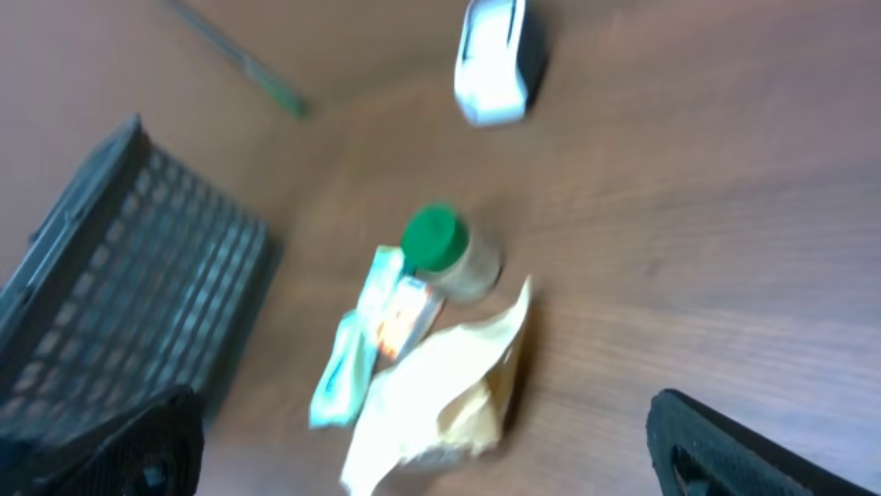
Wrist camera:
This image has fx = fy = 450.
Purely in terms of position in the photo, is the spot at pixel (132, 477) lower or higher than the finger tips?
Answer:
Lower.
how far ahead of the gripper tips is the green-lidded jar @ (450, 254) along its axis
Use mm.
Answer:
285 mm.
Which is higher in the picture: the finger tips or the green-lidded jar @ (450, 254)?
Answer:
The green-lidded jar @ (450, 254).
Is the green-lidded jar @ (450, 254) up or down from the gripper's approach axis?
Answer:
Down.
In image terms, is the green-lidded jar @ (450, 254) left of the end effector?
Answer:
No.
